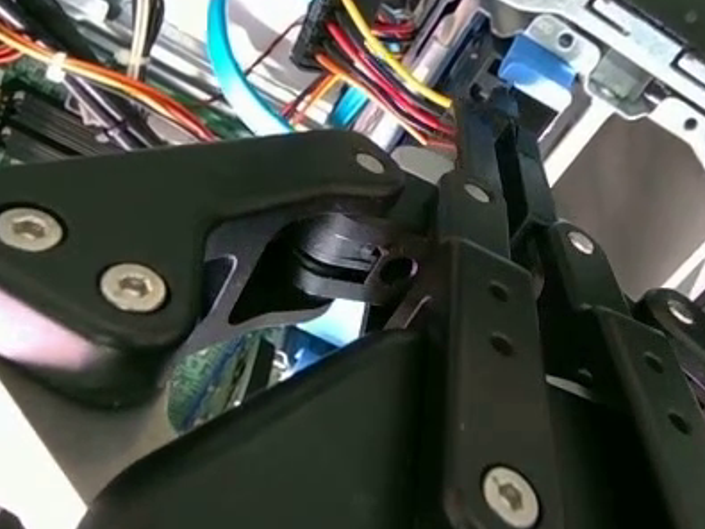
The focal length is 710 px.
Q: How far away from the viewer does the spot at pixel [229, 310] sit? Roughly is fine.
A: 10 cm
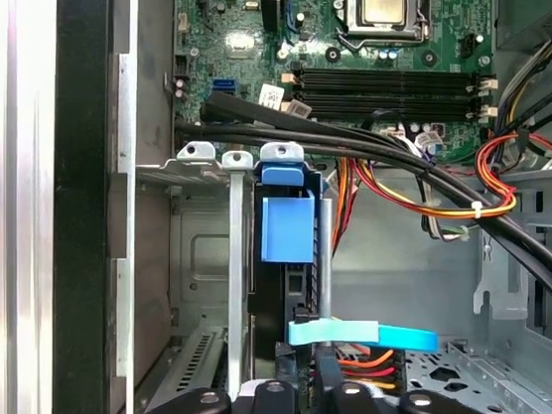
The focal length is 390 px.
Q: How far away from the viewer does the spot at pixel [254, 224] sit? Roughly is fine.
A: 16 cm
